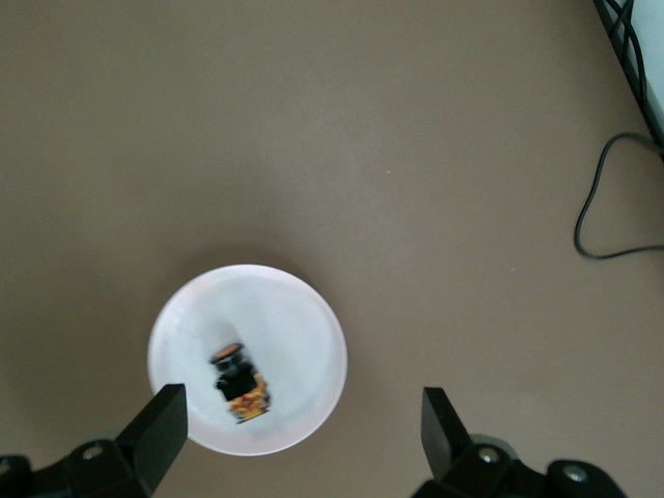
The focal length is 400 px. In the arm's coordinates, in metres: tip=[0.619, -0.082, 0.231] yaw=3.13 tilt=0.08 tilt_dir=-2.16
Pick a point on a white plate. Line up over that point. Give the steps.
White plate: pixel (261, 306)
Going straight down, the gripper lands at: (311, 301)
Error right in the image ≈ -0.048 m
Error up in the image ≈ -0.005 m
Image right, in the arm's axes = (cos(yaw), sin(yaw)) = (cos(3.13), sin(3.13)) = (-1.000, 0.012)
Image up, in the arm's axes = (-sin(yaw), cos(yaw)) = (-0.012, -1.000)
Move = error right · image right + error up · image up = -0.048 · (-1.000, 0.012) + (-0.005) · (-0.012, -1.000) = (0.048, 0.004) m
Target = tip + move = (0.619, -0.082) + (0.048, 0.004) = (0.667, -0.078) m
Length of the move = √(0.048² + 0.004²) = 0.048 m
Lined up before the move (within 0.02 m)? 0.048 ≥ 0.02, so no
